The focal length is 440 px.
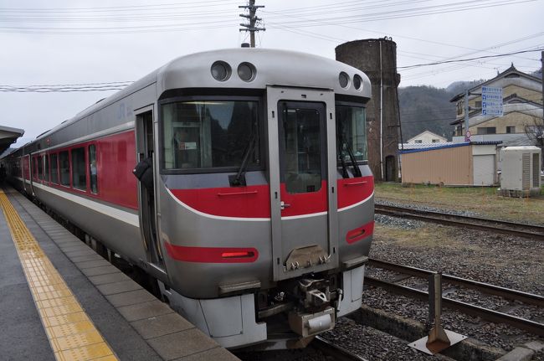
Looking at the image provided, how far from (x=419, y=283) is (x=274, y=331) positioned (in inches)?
134

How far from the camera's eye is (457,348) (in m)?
4.74

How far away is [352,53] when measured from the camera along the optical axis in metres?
30.5

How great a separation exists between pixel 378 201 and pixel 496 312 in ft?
42.7

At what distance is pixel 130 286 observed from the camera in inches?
210

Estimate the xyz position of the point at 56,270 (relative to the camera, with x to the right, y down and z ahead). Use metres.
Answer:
(-3.07, 1.28, 6.33)

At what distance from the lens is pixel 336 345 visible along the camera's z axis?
187 inches

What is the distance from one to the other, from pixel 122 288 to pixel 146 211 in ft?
3.71

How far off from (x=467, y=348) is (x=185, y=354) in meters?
3.02

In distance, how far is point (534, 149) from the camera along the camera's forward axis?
17.6 m

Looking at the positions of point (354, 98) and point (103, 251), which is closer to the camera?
point (354, 98)

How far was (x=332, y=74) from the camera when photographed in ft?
14.6

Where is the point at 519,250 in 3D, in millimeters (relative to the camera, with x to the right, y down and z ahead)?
(4969, 1412, 8922)

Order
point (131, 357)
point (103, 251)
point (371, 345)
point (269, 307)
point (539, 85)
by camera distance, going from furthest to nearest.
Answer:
point (539, 85) → point (103, 251) → point (371, 345) → point (269, 307) → point (131, 357)

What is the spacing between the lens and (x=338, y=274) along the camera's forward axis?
4.72 m

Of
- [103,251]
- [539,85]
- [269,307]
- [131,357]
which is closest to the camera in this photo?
[131,357]

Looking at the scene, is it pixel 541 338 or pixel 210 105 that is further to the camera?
pixel 541 338

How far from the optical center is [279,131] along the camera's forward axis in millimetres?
4109

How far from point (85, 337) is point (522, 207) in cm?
1510

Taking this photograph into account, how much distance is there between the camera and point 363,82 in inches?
191

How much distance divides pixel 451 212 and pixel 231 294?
40.2ft

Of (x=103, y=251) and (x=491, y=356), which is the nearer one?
(x=491, y=356)

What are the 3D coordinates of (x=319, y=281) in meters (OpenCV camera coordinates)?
(0.45, 0.96, 4.24)
